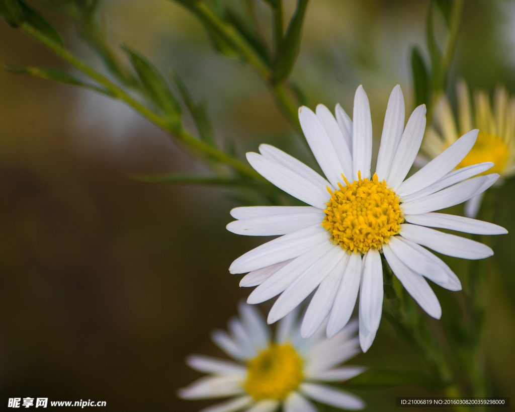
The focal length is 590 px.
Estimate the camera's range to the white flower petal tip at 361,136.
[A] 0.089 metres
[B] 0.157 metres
A

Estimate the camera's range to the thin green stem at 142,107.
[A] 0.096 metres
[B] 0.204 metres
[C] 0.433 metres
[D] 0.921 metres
A

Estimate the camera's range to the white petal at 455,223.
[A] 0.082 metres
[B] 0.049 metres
A

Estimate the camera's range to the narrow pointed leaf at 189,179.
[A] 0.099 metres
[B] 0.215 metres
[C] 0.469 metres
A

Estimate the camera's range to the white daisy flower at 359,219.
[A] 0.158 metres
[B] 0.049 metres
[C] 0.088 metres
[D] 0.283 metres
C

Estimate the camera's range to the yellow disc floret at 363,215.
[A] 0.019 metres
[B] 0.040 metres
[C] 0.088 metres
C

